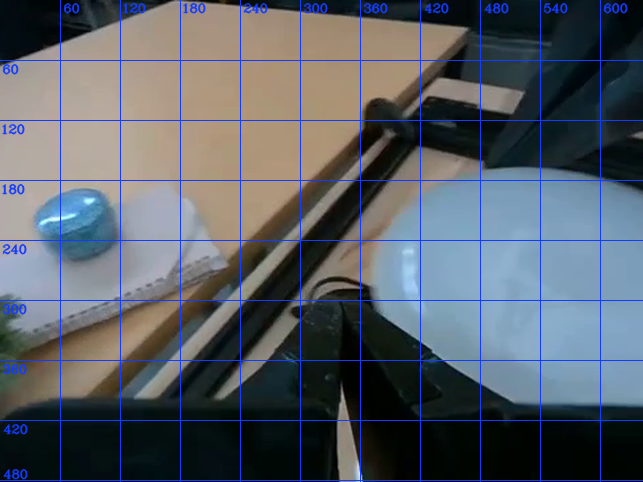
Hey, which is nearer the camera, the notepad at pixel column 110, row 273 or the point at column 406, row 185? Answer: The notepad at pixel column 110, row 273
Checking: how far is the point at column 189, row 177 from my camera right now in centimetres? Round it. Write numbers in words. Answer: Forty-six centimetres
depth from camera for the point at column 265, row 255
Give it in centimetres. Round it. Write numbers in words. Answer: Thirty-nine centimetres
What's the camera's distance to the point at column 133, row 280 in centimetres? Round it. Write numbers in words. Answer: Thirty-four centimetres
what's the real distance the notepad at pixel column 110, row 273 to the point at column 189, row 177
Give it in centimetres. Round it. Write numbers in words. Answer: Sixteen centimetres
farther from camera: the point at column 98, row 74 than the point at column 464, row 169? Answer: Yes
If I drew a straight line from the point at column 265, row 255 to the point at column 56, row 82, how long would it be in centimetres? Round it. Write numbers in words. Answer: Fifty-seven centimetres
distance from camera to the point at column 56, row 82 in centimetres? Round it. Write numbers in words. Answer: Seventy centimetres
